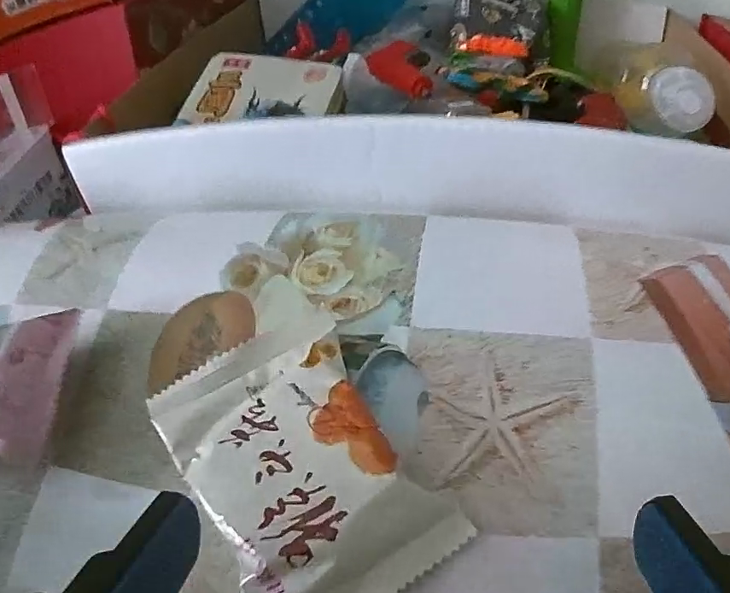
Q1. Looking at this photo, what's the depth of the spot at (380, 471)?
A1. Maybe 0.126 m.

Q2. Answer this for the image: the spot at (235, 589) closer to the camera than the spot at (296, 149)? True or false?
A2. true

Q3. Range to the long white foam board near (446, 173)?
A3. Depth: 0.227 m.

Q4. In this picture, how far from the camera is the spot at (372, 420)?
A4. The depth is 0.138 m.

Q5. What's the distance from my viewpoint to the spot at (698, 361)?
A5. Depth: 0.154 m.

